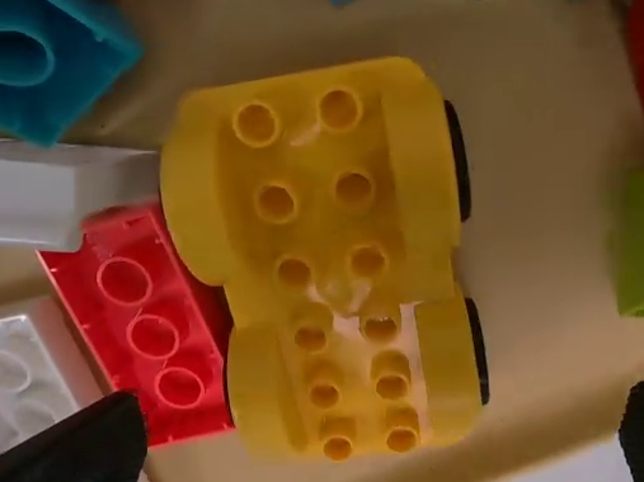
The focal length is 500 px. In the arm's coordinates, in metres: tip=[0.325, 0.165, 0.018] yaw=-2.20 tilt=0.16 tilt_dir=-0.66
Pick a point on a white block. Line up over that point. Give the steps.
White block: pixel (22, 364)
Where the gripper would land: (383, 360)
Error right in the image ≈ -0.094 m
Error up in the image ≈ -0.007 m
Image right, in the arm's axes = (cos(yaw), sin(yaw)) = (cos(-2.20), sin(-2.20)) = (-0.589, -0.808)
Image up, in the arm's axes = (-sin(yaw), cos(yaw)) = (0.808, -0.589)
Move = error right × image right + error up × image up = -0.094 × (-0.589, -0.808) + (-0.007) × (0.808, -0.589) = (0.050, 0.080) m
Target = tip + move = (0.325, 0.165) + (0.050, 0.080) = (0.375, 0.245) m
Distance to move = √(0.050² + 0.080²) = 0.094 m
Lined up already (within 0.02 m)? 0.094 ≥ 0.02, so no
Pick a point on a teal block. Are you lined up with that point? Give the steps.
Teal block: pixel (22, 47)
Where the gripper would land: (383, 360)
Error right in the image ≈ -0.072 m
Error up in the image ≈ 0.069 m
Image right, in the arm's axes = (cos(yaw), sin(yaw)) = (cos(-2.20), sin(-2.20)) = (-0.589, -0.808)
Image up, in the arm's axes = (-sin(yaw), cos(yaw)) = (0.808, -0.589)
Move = error right × image right + error up × image up = -0.072 × (-0.589, -0.808) + 0.069 × (0.808, -0.589) = (0.098, 0.018) m
Target = tip + move = (0.325, 0.165) + (0.098, 0.018) = (0.423, 0.183) m
Distance to move = √(0.098² + 0.018²) = 0.100 m
Lined up (within 0.02 m)? 0.100 ≥ 0.02, so no
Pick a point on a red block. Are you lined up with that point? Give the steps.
Red block: pixel (149, 321)
Where the gripper would land: (383, 360)
Error right in the image ≈ -0.060 m
Error up in the image ≈ 0.004 m
Image right, in the arm's axes = (cos(yaw), sin(yaw)) = (cos(-2.20), sin(-2.20)) = (-0.589, -0.808)
Image up, in the arm's axes = (-sin(yaw), cos(yaw)) = (0.808, -0.589)
Move = error right × image right + error up × image up = -0.060 × (-0.589, -0.808) + 0.004 × (0.808, -0.589) = (0.039, 0.046) m
Target = tip + move = (0.325, 0.165) + (0.039, 0.046) = (0.364, 0.211) m
Distance to move = √(0.039² + 0.046²) = 0.060 m
Lined up (within 0.02 m)? 0.060 ≥ 0.02, so no
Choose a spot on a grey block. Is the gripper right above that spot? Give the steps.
Grey block: pixel (60, 195)
Where the gripper would land: (383, 360)
Error right in the image ≈ -0.058 m
Error up in the image ≈ 0.042 m
Image right, in the arm's axes = (cos(yaw), sin(yaw)) = (cos(-2.20), sin(-2.20)) = (-0.589, -0.808)
Image up, in the arm's axes = (-sin(yaw), cos(yaw)) = (0.808, -0.589)
Move = error right × image right + error up × image up = -0.058 × (-0.589, -0.808) + 0.042 × (0.808, -0.589) = (0.068, 0.022) m
Target = tip + move = (0.325, 0.165) + (0.068, 0.022) = (0.393, 0.187) m
Distance to move = √(0.068² + 0.022²) = 0.071 m
Lined up (within 0.02 m)? 0.071 ≥ 0.02, so no
